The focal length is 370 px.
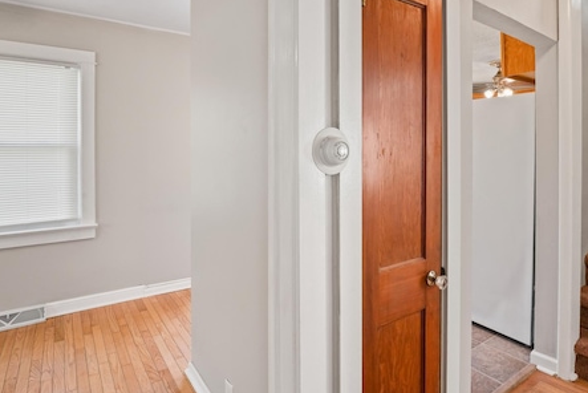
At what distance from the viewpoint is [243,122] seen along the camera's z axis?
1634 mm

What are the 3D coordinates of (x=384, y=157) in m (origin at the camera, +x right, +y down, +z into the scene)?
(0.33, -0.14, 1.29)

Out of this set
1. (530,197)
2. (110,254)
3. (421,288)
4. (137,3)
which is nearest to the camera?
(421,288)

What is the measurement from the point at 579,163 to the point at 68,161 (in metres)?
4.05

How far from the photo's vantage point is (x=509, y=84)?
4939 millimetres

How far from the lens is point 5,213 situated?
3380mm

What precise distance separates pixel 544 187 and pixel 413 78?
1.54 metres

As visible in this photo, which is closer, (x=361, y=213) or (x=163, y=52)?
(x=361, y=213)

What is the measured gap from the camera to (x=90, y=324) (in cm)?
337

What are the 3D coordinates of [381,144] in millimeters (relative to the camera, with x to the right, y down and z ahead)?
(316, -186, 1288)

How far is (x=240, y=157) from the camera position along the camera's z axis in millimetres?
1665

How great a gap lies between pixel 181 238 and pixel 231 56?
2.76 metres

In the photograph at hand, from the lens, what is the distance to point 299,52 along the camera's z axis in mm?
1099

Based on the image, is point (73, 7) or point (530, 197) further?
point (73, 7)

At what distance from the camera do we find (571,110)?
2.11 metres

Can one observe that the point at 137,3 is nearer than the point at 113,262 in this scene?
Yes

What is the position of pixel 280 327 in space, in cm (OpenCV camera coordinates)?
(-4, 42, 122)

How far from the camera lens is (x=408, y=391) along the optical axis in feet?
4.62

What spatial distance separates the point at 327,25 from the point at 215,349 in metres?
1.68

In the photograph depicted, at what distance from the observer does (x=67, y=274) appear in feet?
11.8

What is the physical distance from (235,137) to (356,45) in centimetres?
74

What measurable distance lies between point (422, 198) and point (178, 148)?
3.16 m

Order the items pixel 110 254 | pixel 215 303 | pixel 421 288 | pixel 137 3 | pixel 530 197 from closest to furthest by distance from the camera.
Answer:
pixel 421 288 < pixel 215 303 < pixel 530 197 < pixel 137 3 < pixel 110 254
